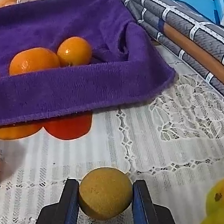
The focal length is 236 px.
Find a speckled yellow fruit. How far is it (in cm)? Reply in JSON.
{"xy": [106, 198], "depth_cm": 10.3}
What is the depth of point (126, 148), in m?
0.159
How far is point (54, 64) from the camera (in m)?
0.181
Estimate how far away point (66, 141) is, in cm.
16.7
